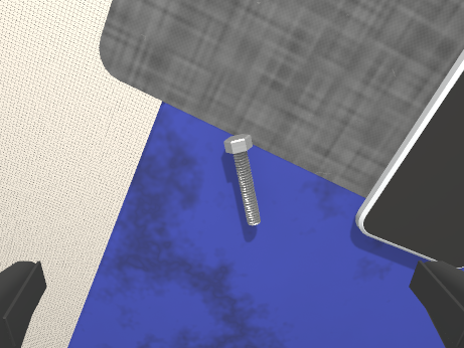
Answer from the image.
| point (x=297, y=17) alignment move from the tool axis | right: 0.04 m / up: 0.06 m |
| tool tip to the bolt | 0.10 m |
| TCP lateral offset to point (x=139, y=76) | left: 0.04 m |
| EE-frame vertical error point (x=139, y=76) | up: 0.04 m |
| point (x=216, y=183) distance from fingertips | 0.11 m |
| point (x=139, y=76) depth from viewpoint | 0.19 m |
